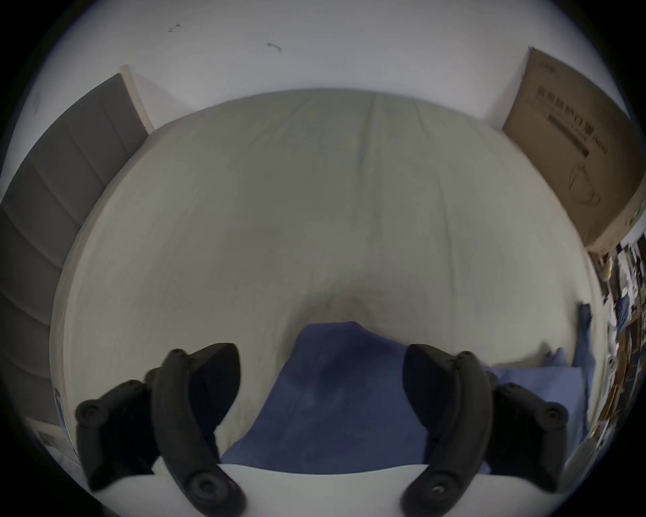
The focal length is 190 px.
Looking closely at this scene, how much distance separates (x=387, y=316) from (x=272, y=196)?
16.5cm

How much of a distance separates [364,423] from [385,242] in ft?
0.484

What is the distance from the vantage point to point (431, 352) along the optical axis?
0.259ft

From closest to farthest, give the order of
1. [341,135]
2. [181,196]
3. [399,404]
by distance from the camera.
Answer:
[399,404]
[181,196]
[341,135]

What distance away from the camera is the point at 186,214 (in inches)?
7.52

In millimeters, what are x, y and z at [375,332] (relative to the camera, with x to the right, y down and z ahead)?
(38, 53, 130)

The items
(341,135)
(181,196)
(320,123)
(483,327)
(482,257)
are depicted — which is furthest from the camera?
(320,123)

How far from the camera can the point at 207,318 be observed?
0.135 metres

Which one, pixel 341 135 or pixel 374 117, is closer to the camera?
pixel 341 135

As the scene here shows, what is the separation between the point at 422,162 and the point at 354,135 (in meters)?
0.114

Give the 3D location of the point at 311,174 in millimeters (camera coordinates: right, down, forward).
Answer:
(-14, -100, 212)

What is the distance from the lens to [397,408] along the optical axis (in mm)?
101

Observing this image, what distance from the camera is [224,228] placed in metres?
0.178

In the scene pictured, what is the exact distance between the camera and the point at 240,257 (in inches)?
6.34

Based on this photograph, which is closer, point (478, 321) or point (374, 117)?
point (478, 321)

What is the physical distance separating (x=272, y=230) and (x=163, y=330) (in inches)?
5.67

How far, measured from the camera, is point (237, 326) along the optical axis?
133mm

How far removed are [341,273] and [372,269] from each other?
0.087 feet

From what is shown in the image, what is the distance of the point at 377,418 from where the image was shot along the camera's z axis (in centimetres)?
9.8

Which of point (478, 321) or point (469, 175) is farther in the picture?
point (469, 175)

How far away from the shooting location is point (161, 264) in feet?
0.526

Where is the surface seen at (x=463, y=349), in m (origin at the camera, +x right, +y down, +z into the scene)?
(0.114, 0.074, 0.118)

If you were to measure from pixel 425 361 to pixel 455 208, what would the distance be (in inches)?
7.53
